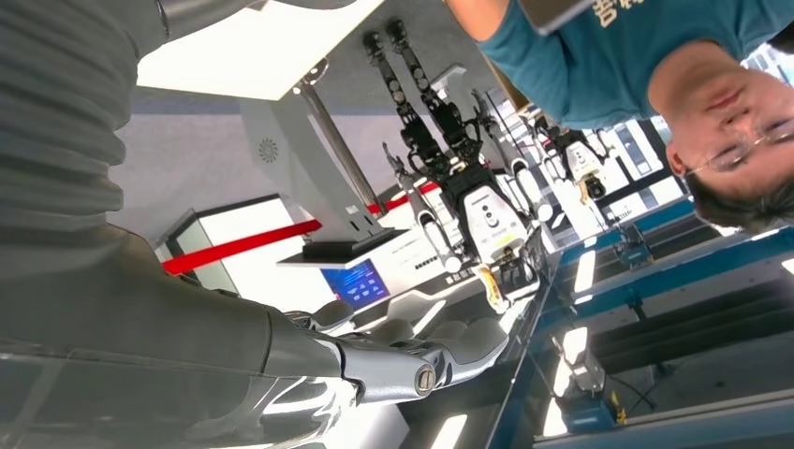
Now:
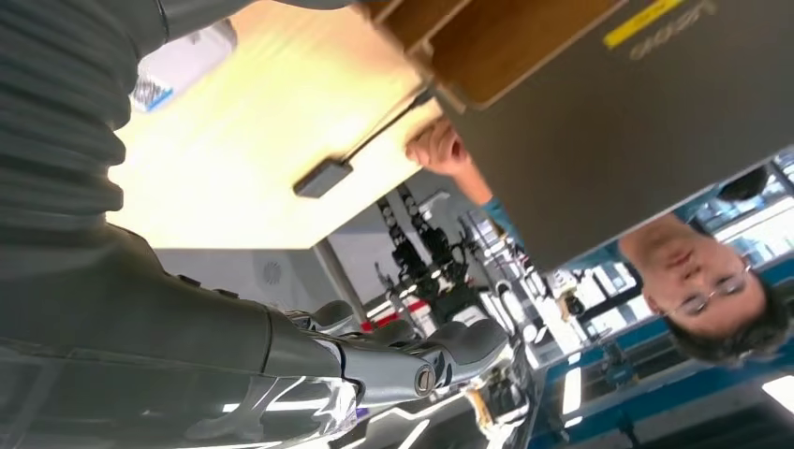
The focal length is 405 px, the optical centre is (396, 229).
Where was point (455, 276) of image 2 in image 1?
[468, 155]
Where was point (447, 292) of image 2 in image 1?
[459, 171]
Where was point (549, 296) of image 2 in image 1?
[569, 179]
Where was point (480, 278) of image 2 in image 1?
[496, 160]
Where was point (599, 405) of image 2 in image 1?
[611, 284]
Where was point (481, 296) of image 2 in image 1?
[496, 177]
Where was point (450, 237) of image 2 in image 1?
[464, 112]
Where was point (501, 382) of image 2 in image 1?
[513, 261]
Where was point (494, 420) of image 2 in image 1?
[504, 297]
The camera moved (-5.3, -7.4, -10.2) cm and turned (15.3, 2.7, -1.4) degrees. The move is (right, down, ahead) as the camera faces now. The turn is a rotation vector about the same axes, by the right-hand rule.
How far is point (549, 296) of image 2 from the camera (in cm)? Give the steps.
In image 1: (569, 179)
Lens distortion: small
With the camera's turn undone = (569, 179) rotated by (-15.3, -2.7, 1.4) degrees = (547, 292)
Disparity in y = 292 − 296 = -4 px, too small to triangulate
Depth by eye ≈ 467.9 cm
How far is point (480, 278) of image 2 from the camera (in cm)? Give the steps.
In image 1: (496, 160)
Lens distortion: small
With the camera's turn undone = (496, 160) rotated by (-15.3, -2.7, 1.4) degrees = (475, 271)
Disparity in y = 271 − 278 = -7 px, too small to triangulate
Depth by eye ≈ 251.1 cm
